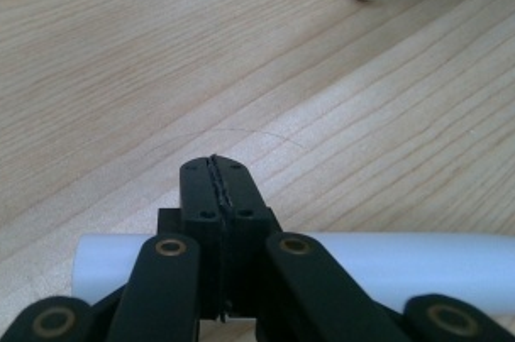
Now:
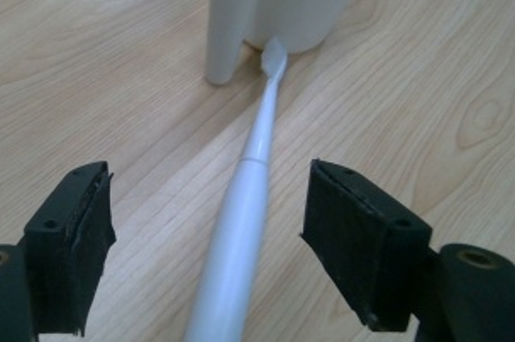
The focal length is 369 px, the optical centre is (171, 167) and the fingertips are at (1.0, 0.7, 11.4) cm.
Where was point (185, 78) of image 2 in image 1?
out of view
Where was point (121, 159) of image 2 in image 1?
[216, 75]
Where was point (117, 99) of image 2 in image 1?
out of view
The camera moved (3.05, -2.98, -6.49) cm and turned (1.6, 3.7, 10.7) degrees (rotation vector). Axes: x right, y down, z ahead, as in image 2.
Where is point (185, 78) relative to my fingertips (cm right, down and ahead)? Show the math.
Same point in image 1: out of view, so can't triangulate
Depth by eye ≈ 23.4 cm
Right of the camera = (x - centre x) × depth / focal length = (185 - 171) × 23.4 / 369 = 0.9 cm
Down from the camera = (y - centre y) × depth / focal length = (78 - 167) × 23.4 / 369 = -5.6 cm
Offset = (right, down, depth) - fingertips = (0.9, -5.6, 23.4) - (1.0, 0.7, 11.4) = (-0.1, -6.3, 12.0) cm
Between the fingers? no
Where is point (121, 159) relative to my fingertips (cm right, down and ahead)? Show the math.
Same point in image 1: (216, 75)
Lens distortion: small
Without the rotation = (216, 75) rotated by (-1.6, -3.7, -10.7) degrees = (175, 82)
Parallax in y = 82 - 159 = -77 px
Pixels from centre = 82 - 167 = -85 px
Depth = (focal length × move down - pixels from centre × move ahead) / parallax = (369 × (-2.98) - (-85) × (-6.49)) / (-77) = (-1099.62 - 551.65) / (-77) = -1651.27 / (-77) = 21.4 cm
Right of the camera = (x - centre x) × depth / focal length = (121 - 171) × 21.4 / 369 = -2.9 cm
Down from the camera = (y - centre y) × depth / focal length = (159 - 167) × 21.4 / 369 = -0.5 cm
Offset = (right, down, depth) - fingertips = (-2.9, -0.5, 21.4) - (1.0, 0.7, 11.4) = (-3.9, -1.2, 10.0) cm
Between the fingers? no
